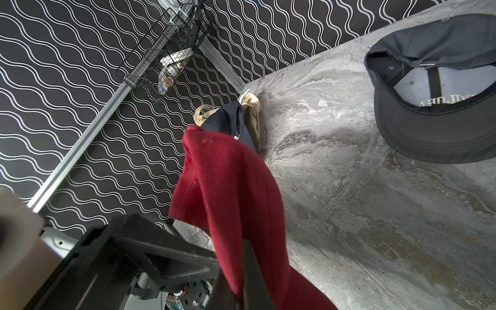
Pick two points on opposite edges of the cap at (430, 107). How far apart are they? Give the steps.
True span ≈ 23.6 cm
Edges: (430, 22), (430, 161)
Span in the image = 161 − 22 = 139 px
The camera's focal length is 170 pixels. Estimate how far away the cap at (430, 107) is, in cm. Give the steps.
Depth = focal length × true span ÷ span in the image = 170 × 23.6 ÷ 139 = 28.9 cm
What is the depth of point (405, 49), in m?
0.328
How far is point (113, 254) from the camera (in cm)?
11.2
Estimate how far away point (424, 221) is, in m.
0.235
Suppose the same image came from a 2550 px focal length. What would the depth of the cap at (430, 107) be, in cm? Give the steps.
Depth = focal length × true span ÷ span in the image = 2550 × 23.6 ÷ 139 = 432.9 cm
